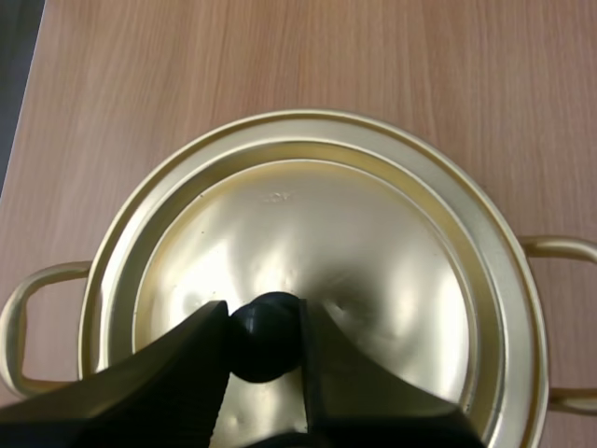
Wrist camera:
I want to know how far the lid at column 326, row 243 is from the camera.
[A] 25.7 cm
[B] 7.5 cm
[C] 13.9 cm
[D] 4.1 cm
C

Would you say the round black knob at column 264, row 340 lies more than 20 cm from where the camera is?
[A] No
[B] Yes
A

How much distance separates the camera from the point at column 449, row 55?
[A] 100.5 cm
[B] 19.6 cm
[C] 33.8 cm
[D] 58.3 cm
B

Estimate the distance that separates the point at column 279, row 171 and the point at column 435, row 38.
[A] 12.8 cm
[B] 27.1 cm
A

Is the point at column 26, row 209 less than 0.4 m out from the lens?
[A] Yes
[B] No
A

